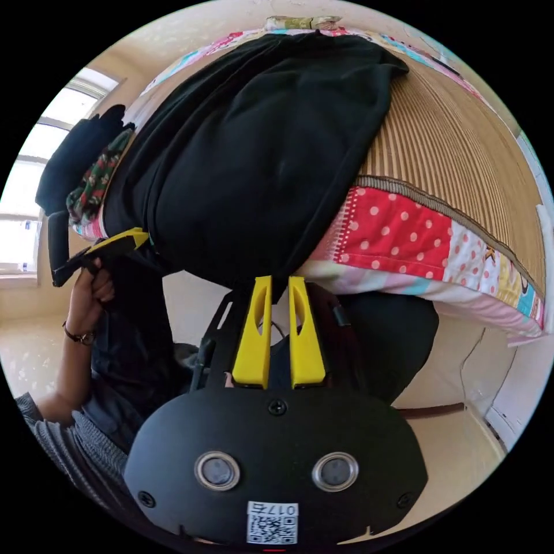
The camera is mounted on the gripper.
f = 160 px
How far away does the surface at (285, 250) sit from the point where this was shot?
around 14.2 cm
From this vantage point, how far off is the patchwork quilt seen at (403, 231)?
around 10.0 cm
ok so the surface at (201, 401) and the surface at (354, 167), which one is further away from the camera in this shot
the surface at (354, 167)
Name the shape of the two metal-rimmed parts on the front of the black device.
Round, like circles.
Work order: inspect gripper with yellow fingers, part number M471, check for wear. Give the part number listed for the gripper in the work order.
The part number listed for the gripper is M471.
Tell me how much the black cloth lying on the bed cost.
The photo can't show what the black cloth cost, so I can't tell.
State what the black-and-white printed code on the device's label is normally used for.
Being scanned to read stored information.
